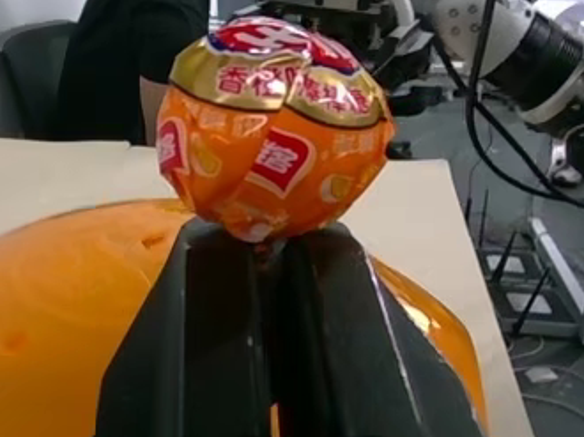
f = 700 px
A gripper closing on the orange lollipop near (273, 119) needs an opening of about 27 mm.
